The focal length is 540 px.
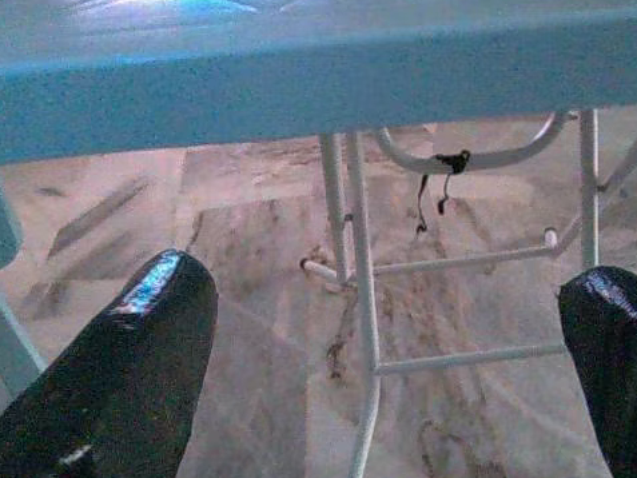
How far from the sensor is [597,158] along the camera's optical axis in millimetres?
727

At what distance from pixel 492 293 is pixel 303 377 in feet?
1.373

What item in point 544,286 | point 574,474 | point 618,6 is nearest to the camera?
point 618,6

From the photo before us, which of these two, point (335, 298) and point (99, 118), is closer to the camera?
point (99, 118)

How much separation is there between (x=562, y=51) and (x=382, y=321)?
2.950 feet

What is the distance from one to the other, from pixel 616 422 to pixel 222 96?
0.182 metres

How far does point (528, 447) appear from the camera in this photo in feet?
2.734

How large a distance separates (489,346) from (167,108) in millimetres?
894

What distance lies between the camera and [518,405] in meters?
0.890

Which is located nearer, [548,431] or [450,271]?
[548,431]

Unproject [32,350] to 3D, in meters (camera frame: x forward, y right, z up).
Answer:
(0.676, -0.349, -0.137)

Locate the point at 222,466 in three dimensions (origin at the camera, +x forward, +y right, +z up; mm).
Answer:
(885, -157, -374)

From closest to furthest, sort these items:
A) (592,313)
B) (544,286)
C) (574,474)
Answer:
(592,313), (574,474), (544,286)

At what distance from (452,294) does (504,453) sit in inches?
13.76

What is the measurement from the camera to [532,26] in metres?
0.199

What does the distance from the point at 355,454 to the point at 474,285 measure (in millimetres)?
474

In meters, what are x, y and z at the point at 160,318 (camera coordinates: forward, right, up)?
(0.077, -0.022, -0.011)

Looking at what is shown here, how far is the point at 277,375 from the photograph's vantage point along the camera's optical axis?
1007 millimetres

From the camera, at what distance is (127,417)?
2.57 inches

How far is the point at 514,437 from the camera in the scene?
84.9 centimetres

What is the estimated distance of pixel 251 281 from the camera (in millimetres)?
1212

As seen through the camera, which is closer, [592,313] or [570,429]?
[592,313]

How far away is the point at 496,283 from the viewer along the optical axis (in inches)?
43.56
